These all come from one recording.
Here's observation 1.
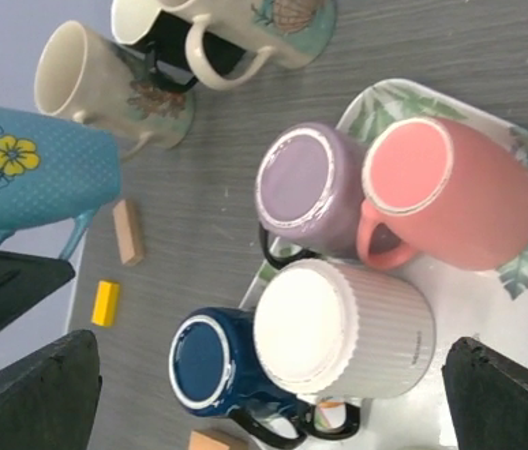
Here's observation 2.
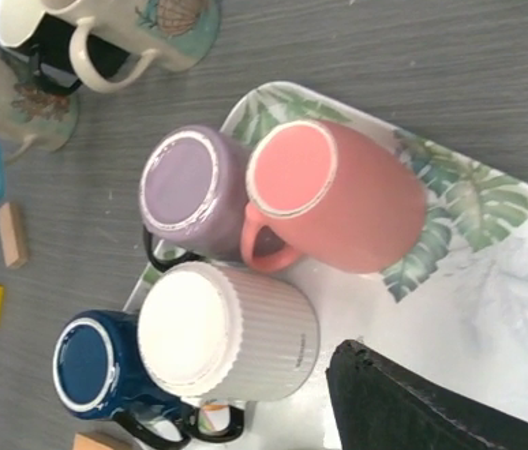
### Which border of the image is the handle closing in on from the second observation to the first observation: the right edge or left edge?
right edge

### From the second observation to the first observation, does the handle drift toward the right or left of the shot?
right

